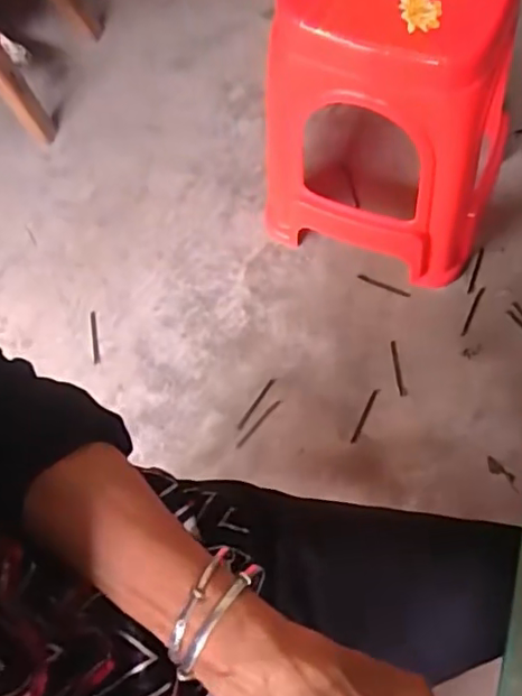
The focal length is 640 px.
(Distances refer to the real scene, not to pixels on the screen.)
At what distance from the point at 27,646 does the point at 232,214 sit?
3.434 ft

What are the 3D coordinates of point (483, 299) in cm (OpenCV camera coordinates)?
(41.5, -8.9, 112.2)

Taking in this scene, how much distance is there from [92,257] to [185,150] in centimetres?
29.5

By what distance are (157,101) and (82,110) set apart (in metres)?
0.155

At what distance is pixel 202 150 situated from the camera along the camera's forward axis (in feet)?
4.431

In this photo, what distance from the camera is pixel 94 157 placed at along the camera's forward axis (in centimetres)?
140.0

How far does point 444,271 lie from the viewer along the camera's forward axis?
112.0 cm

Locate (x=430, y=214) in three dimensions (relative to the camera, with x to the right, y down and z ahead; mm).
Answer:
(281, -217, 1003)

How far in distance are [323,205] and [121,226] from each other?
43.2 cm

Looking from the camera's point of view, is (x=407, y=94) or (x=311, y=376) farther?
(x=311, y=376)

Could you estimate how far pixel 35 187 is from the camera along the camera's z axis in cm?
134.0

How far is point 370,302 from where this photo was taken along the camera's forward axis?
3.768 ft

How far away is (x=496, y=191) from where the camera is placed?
1.198 m

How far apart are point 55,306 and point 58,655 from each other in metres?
0.994

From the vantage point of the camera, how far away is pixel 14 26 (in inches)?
57.89

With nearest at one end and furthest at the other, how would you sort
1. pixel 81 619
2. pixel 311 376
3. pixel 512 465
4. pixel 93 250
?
pixel 81 619, pixel 512 465, pixel 311 376, pixel 93 250

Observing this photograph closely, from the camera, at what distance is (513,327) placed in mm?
1087

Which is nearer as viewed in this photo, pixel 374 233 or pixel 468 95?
pixel 468 95

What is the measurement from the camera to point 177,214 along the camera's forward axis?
130.3 centimetres

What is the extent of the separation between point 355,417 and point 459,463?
0.192 meters

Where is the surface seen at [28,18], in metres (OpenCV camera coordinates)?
(-0.470, -0.692, 1.446)

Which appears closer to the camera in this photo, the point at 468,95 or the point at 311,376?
the point at 468,95

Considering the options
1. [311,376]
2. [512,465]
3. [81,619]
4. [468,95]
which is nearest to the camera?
[81,619]
